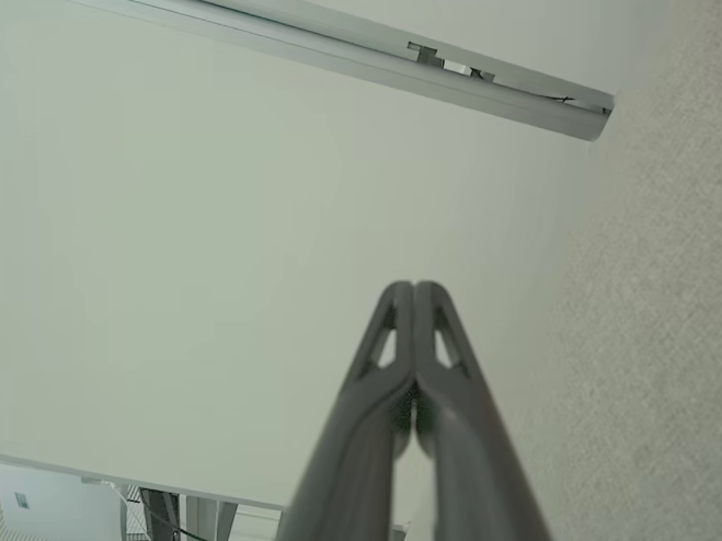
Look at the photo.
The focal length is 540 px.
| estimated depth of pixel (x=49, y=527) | 141.6 cm |
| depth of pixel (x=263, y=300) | 91.1 cm |
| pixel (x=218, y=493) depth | 128.8 cm |
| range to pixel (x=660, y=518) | 20.8 cm |
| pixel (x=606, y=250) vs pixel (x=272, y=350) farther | pixel (x=272, y=350) |
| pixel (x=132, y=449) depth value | 121.1 cm |
